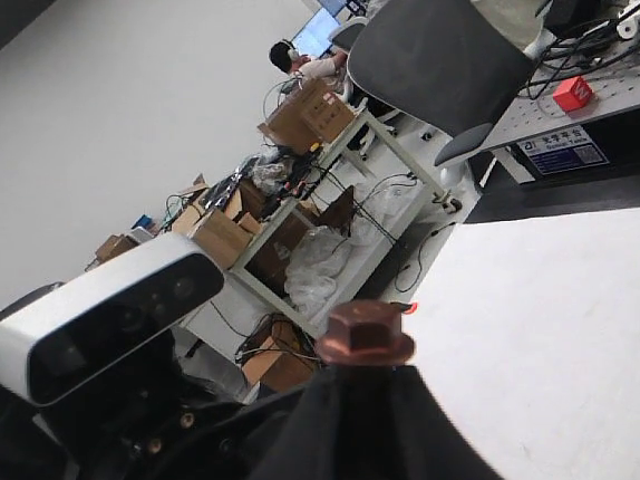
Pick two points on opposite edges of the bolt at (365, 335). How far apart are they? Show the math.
True size ≈ 1.2 cm
Opposite edges: (365, 301), (365, 365)
Size in the image = 365 - 301 = 64 px
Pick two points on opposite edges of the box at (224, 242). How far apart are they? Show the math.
True size ≈ 21.2 cm
Opposite edges: (198, 221), (239, 254)
Size in the image = sqrt((239 - 198)^2 + (254 - 221)^2) = 53 px
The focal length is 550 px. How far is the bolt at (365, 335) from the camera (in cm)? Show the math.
Depth = focal length * true size / size in the image = 550 * 1.2 / 64 = 10.3 cm
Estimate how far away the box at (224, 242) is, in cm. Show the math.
Depth = focal length * true size / size in the image = 550 * 21.2 / 53 = 220.0 cm
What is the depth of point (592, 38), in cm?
78.4
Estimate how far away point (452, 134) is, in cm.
142.5
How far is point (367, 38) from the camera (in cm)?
144.1
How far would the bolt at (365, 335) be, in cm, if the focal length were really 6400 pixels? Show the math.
Depth = focal length * true size / size in the image = 6400 * 1.2 / 64 = 120.0 cm
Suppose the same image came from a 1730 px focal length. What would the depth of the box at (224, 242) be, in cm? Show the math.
Depth = focal length * true size / size in the image = 1730 * 21.2 / 53 = 692.0 cm
